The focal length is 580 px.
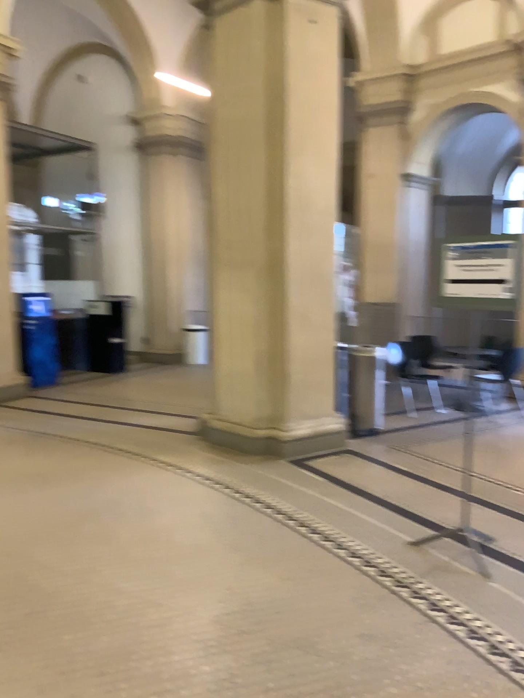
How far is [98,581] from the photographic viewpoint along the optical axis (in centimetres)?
304

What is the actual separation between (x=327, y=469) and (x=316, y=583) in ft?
6.06

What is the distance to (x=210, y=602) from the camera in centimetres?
284

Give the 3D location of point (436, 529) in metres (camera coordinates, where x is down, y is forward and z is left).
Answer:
(1.18, 3.68, -1.11)

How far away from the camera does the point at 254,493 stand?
4293 millimetres

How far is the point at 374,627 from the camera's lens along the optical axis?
265 centimetres

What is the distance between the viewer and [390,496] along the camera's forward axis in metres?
4.22

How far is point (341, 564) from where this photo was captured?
3.22 metres

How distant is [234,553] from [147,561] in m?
0.49

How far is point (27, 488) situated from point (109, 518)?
919 millimetres

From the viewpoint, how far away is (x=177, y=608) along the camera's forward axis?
280 cm

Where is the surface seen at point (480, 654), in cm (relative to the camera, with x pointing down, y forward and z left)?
(131, 245, -92)

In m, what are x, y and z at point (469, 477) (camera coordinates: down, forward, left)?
(1.07, 4.58, -1.63)

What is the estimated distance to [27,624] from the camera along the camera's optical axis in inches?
105

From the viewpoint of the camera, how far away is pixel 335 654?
246 cm
